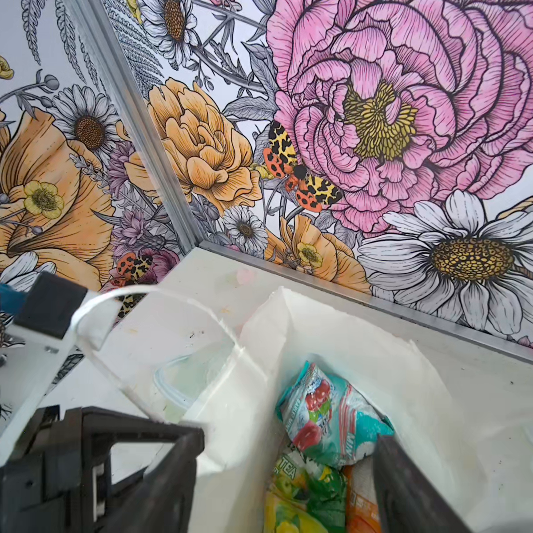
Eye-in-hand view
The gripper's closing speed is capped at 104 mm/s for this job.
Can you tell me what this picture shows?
A dark gripper is positioned over an open white bag holding colourful packets, with flower-patterned panels behind it.
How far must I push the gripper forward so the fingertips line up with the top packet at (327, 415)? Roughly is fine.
about 0.16 meters
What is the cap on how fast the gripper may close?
104 mm/s
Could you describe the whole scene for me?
An open white bag with a looped handle sits on a pale surface, with several bright, shiny packets inside. Dark gripper fingers reach in from the bottom of the view. Behind the bag, panels are covered with large illustrated flowers in pink, orange and white, along with spotted butterflies or moths.
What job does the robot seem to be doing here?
Handling packets in a white bag
